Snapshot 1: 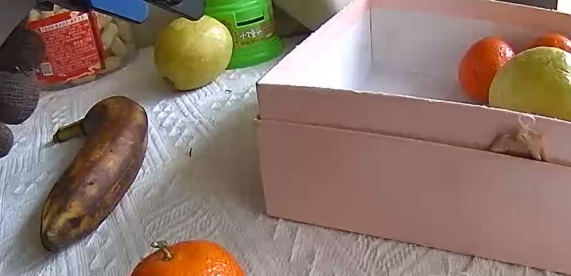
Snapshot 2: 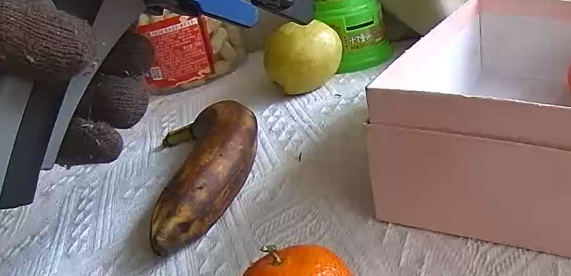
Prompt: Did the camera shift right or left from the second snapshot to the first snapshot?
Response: Right

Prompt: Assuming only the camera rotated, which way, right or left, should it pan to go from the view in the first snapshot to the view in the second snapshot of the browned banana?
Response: Left

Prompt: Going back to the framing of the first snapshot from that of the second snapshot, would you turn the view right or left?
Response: Right

